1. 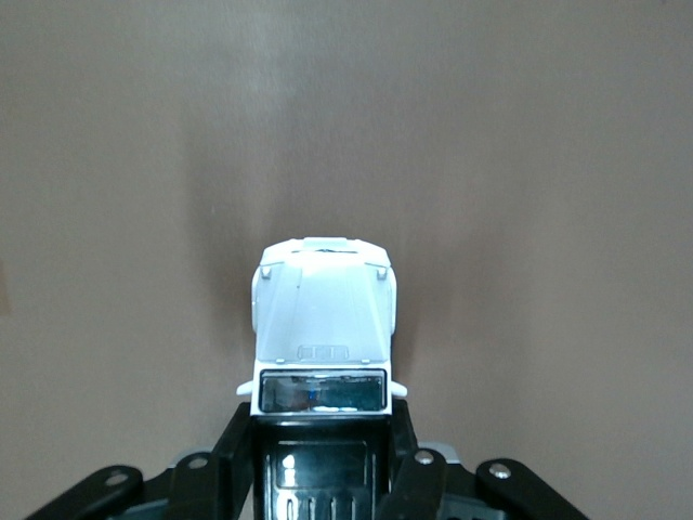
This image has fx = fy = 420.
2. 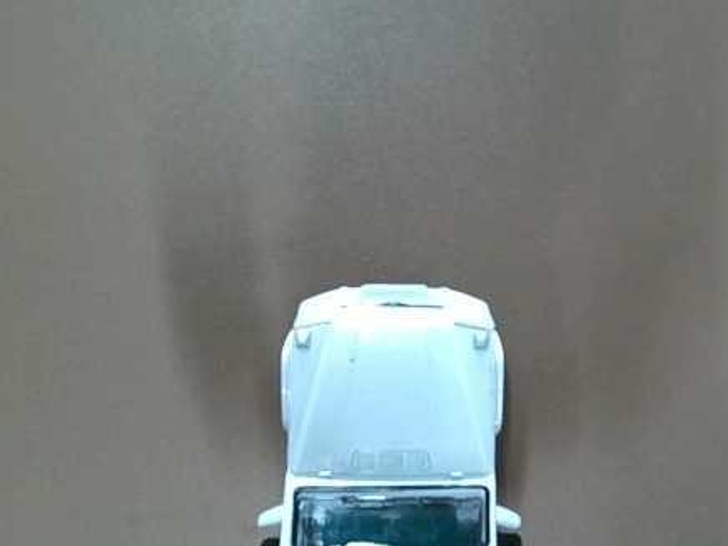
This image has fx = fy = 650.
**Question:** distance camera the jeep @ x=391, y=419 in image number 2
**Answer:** It's roughly 13.6 centimeters from the lens.

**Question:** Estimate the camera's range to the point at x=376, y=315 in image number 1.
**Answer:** Looks like 13.9 centimeters.

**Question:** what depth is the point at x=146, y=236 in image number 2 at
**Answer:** 17.1 centimeters, roughly.

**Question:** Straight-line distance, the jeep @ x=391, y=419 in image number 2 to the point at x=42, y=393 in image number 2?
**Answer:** 9.7 centimeters or so.

